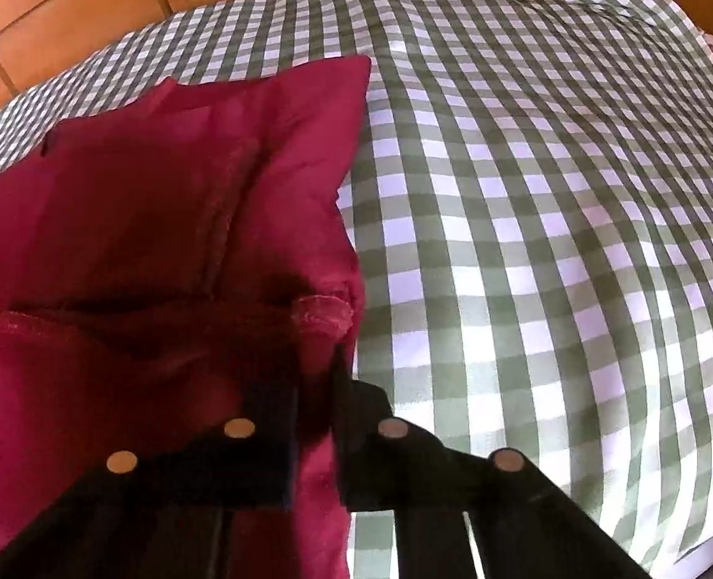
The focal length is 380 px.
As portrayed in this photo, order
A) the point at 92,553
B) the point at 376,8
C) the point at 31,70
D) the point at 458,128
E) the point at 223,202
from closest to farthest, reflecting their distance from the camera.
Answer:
the point at 92,553
the point at 223,202
the point at 458,128
the point at 376,8
the point at 31,70

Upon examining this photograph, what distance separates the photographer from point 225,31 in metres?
0.348

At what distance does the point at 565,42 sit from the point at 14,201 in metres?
0.540

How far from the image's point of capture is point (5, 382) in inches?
5.03

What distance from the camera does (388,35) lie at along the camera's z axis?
0.296 meters

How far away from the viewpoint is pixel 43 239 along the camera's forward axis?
17.8cm

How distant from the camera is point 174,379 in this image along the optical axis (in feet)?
0.451

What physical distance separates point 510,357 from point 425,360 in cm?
3.8

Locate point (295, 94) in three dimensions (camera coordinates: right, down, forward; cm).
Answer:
(-3.5, -11.8, 20.9)

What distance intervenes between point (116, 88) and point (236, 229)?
0.338 meters

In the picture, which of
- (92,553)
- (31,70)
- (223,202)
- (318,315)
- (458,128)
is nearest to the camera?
(92,553)

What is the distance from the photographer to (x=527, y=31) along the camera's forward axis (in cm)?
30.7

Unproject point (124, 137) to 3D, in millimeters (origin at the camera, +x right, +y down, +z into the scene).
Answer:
(-158, -104, 211)

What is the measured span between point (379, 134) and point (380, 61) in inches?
4.15

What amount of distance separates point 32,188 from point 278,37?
277mm

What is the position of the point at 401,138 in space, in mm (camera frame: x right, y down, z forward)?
(29, -92, 221)

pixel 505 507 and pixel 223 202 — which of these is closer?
pixel 505 507

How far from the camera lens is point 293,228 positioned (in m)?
0.164

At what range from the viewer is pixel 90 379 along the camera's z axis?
0.135 m

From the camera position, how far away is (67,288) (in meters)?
0.162

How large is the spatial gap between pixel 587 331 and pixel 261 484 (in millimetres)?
157

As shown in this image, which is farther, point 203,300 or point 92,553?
point 203,300

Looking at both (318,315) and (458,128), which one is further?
(458,128)
